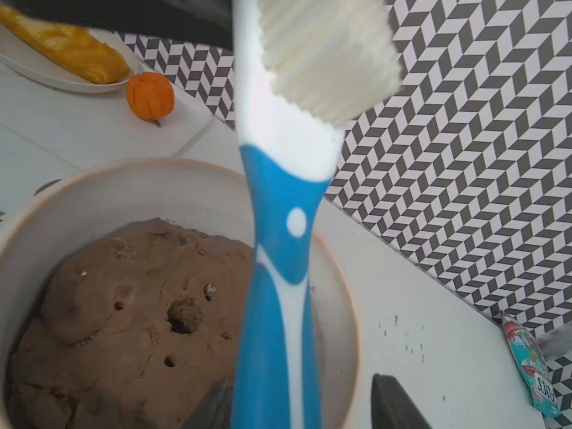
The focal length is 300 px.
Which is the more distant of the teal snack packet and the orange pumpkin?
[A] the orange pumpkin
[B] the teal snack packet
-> B
